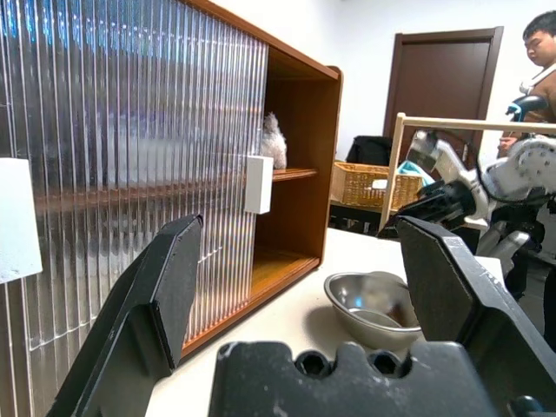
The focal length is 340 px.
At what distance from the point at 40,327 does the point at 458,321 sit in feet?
0.768

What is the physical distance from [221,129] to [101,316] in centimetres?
28.1

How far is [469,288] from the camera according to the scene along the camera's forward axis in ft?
0.237

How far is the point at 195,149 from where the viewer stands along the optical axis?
303 millimetres

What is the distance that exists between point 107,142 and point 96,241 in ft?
0.222

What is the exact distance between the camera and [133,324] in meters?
0.067

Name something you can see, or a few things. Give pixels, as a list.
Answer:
- person (543,61)

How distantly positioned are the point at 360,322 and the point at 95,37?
1.096ft

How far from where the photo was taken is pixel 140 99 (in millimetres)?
246

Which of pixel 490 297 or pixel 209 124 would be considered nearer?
pixel 490 297

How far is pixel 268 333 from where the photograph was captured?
35.8cm

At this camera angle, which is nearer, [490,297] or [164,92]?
[490,297]

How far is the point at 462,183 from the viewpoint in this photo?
1.549 ft

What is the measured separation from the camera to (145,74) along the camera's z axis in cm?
24.6

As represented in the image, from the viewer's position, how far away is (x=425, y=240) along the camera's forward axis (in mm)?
91

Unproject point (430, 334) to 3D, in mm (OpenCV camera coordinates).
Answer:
(39, 31, 86)

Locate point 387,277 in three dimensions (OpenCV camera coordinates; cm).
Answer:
(14.3, 8.6, 44.6)

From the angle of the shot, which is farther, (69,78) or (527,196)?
(527,196)
